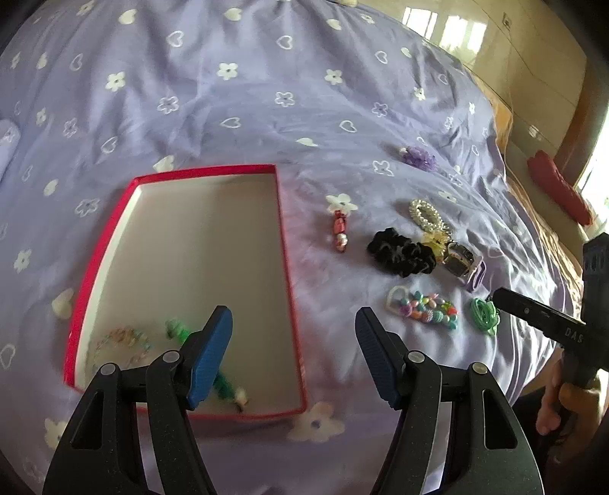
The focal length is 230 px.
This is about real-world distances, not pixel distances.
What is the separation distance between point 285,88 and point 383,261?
0.43 metres

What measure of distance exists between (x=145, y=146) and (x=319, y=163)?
1.007 ft

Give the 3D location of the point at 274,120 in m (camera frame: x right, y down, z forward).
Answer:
(-0.037, -0.249, 0.401)

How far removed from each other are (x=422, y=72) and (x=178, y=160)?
0.67 m

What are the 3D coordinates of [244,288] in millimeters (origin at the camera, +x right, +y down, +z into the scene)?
(-46, 35, 215)

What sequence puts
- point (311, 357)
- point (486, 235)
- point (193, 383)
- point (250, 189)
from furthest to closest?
point (486, 235) > point (250, 189) > point (311, 357) > point (193, 383)

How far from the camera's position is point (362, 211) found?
304 mm

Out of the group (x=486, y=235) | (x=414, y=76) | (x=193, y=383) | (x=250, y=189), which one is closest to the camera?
(x=193, y=383)

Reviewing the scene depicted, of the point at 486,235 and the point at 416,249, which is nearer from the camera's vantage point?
the point at 416,249

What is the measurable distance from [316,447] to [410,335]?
0.448 ft

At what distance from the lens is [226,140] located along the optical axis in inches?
13.92

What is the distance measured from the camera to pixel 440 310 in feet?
0.71

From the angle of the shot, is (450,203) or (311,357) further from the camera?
(450,203)

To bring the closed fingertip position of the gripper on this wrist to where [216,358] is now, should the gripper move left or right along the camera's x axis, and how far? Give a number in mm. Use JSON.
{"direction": "left", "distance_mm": 32}

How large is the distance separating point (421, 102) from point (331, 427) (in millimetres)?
700

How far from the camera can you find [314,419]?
142 millimetres

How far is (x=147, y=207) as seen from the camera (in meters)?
0.27

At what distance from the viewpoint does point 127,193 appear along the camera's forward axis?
0.26 m

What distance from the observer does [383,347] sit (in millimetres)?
78

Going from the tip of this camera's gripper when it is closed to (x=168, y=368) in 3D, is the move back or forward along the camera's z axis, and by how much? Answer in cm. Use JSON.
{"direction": "back", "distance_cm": 6.5}

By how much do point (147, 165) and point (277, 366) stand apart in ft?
1.17

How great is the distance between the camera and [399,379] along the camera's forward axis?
63mm

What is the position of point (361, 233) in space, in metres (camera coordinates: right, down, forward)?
(0.083, -0.021, 0.281)

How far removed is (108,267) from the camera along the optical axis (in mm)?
207

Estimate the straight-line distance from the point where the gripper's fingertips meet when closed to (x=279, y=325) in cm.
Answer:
7.0

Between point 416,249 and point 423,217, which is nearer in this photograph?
point 416,249

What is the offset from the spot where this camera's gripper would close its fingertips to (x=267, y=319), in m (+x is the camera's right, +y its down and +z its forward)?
(-0.023, 0.024, 0.067)
